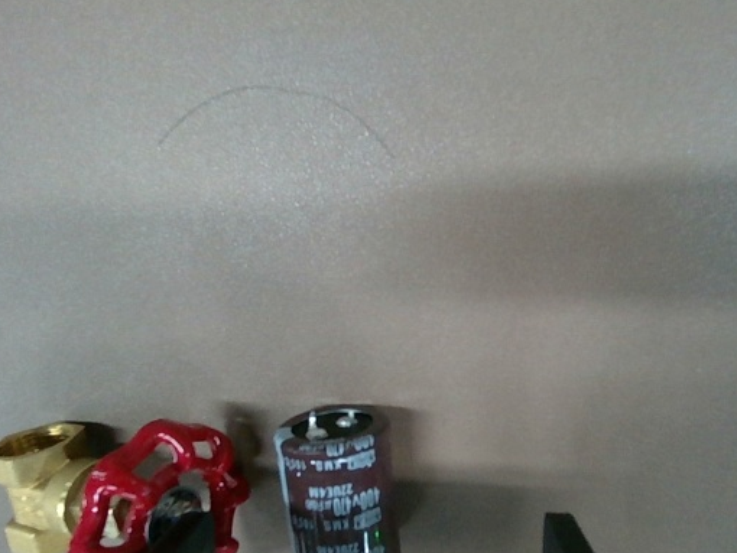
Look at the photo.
### Excluding the object nearer the right edge of the view, which one remains, the dark-brown cylindrical electrolytic capacitor or the red valve?
the red valve

### Would the left-right distance between the red valve and the dark-brown cylindrical electrolytic capacitor start shrinking if the red valve rolled toward the left of the picture?
no

